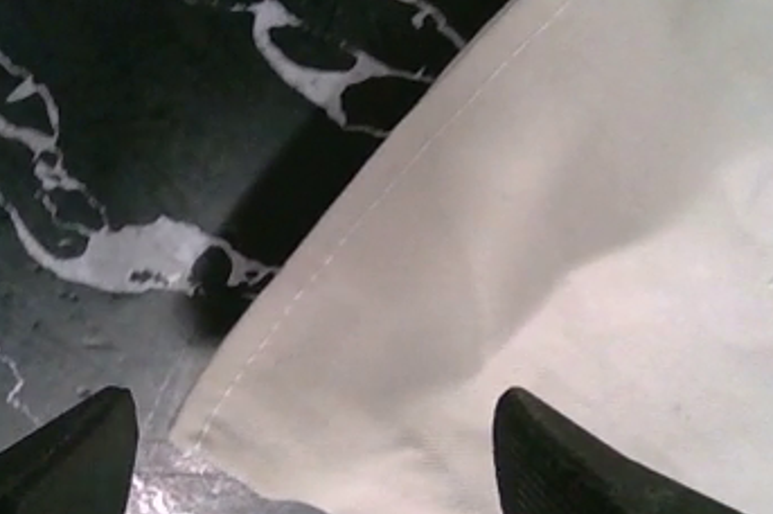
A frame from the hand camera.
How far from the tips of my gripper is the cream fabric @ column 702, row 201?
a) 13.4 cm b) 25.8 cm c) 7.0 cm
Answer:
c
